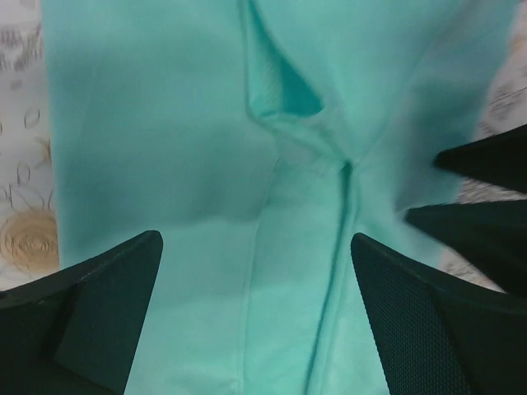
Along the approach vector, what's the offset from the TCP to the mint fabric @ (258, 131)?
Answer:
Roughly 60 millimetres
